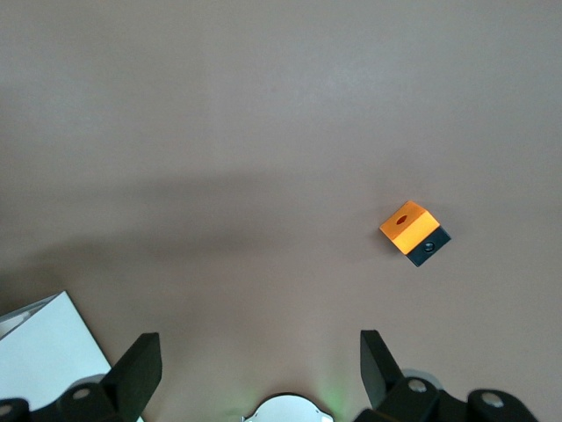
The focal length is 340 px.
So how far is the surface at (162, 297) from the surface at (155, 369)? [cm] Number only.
52.5
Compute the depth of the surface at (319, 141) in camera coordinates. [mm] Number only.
563
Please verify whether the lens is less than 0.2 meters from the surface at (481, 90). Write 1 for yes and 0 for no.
0
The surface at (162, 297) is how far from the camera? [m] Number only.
0.633
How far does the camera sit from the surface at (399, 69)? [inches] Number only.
21.1
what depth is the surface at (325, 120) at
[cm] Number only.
55.4
